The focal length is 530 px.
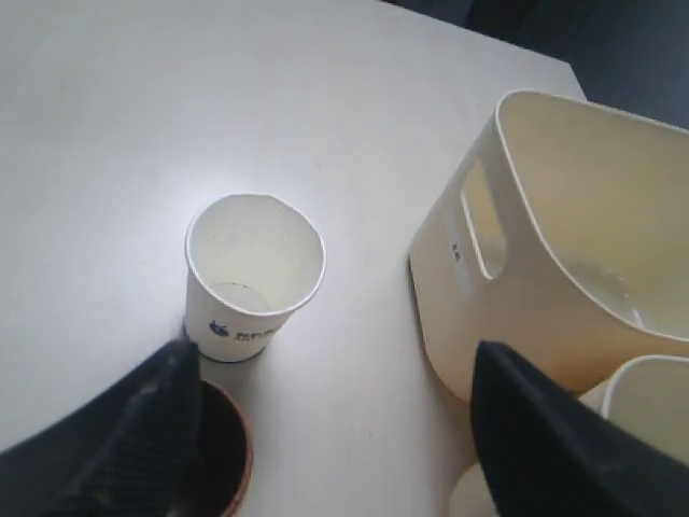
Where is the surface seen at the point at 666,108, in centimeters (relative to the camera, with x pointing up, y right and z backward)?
(27.0, 68.3, -113.0)

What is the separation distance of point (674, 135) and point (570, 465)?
0.391 metres

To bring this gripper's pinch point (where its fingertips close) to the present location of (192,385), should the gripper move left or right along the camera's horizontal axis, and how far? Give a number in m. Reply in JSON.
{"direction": "left", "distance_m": 0.031}

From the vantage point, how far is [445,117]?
22.52 inches

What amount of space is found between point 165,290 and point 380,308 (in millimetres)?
149

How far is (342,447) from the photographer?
31.1cm

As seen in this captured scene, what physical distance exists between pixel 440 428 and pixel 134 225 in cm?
24.1

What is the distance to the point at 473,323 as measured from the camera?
0.314 m

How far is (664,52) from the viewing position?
46.33 inches

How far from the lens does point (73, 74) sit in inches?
16.80

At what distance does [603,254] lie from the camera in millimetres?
478

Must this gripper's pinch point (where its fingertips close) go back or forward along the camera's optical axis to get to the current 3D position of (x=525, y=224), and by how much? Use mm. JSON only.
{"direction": "forward", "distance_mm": 152}

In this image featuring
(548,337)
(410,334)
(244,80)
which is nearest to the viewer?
(548,337)

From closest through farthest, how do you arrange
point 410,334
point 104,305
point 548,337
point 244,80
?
1. point 548,337
2. point 104,305
3. point 410,334
4. point 244,80

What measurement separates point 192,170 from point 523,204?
24.8 centimetres

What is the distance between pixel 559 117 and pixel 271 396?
0.875 feet

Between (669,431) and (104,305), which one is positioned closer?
(669,431)

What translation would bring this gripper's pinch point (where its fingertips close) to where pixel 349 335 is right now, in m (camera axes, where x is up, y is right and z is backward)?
(-0.036, 0.005, -0.241)

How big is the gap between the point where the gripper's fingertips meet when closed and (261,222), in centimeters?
18.7

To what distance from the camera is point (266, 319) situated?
0.249m

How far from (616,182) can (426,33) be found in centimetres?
35.5

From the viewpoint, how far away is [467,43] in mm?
702

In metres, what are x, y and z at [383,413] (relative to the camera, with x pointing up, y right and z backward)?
(-0.111, 0.026, -0.334)

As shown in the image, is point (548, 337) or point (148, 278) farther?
point (148, 278)

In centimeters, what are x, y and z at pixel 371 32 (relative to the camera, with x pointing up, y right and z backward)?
(24.2, 3.5, -63.4)

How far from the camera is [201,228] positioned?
10.64 inches
